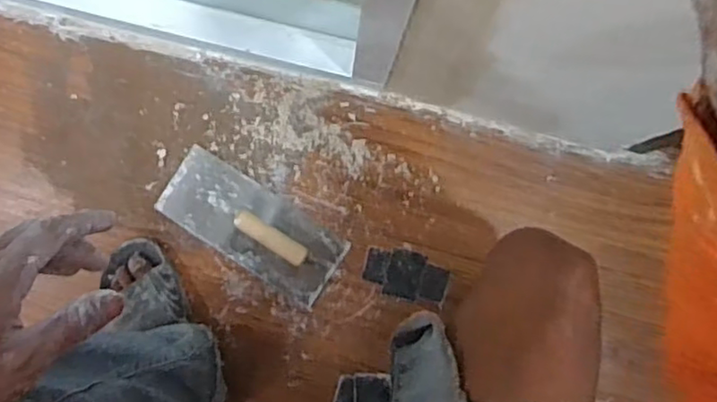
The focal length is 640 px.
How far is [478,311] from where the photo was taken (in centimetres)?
65.2

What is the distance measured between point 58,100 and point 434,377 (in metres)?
0.671

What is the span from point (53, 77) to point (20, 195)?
7.30 inches

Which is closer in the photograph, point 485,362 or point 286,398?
point 485,362

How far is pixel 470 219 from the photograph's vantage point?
91.1 cm

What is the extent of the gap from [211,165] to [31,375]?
0.600 metres

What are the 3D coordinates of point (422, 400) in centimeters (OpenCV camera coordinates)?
(5.7, 18.4, 59.8)

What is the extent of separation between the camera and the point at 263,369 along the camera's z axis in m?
0.883

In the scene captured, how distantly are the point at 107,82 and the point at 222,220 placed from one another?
0.889ft

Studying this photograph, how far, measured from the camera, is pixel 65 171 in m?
0.897

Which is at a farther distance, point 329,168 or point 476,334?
point 329,168

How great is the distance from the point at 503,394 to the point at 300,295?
1.203 feet

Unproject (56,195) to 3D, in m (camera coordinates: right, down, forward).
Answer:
(-0.450, -0.009, 0.897)

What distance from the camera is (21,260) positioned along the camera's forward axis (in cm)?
31.7

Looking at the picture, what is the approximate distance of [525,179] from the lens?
2.997 ft

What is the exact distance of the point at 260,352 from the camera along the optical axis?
88.6cm

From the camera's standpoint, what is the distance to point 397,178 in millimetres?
913

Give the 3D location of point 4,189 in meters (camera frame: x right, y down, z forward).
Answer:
(-0.537, -0.019, 0.899)

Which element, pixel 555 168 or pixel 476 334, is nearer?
pixel 476 334

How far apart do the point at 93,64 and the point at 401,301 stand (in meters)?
0.566

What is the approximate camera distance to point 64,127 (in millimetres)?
902
